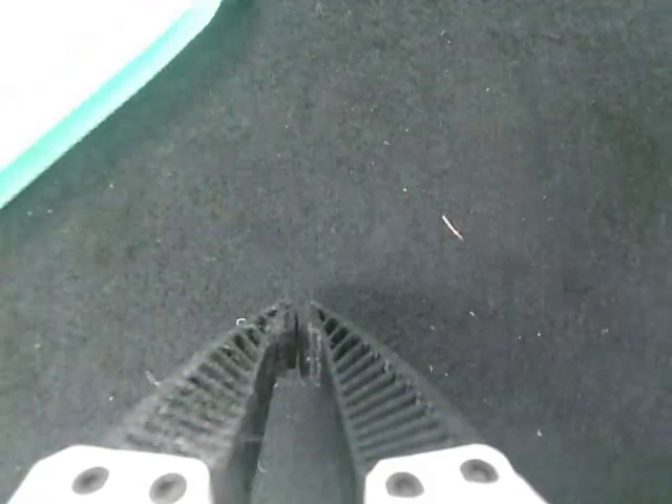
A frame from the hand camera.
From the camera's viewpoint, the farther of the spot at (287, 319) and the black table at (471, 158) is the black table at (471, 158).
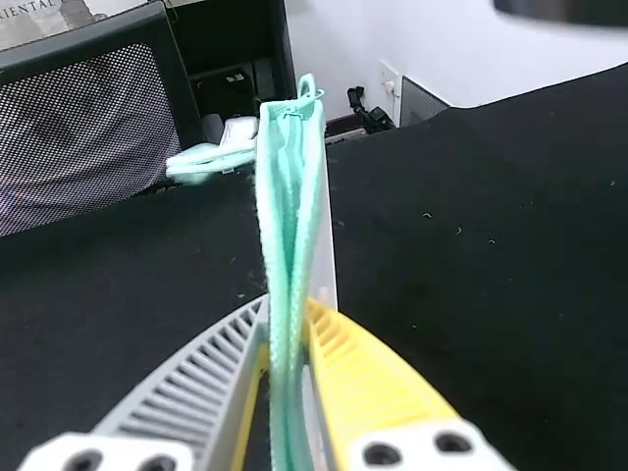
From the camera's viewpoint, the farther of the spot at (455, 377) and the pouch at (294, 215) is the spot at (455, 377).
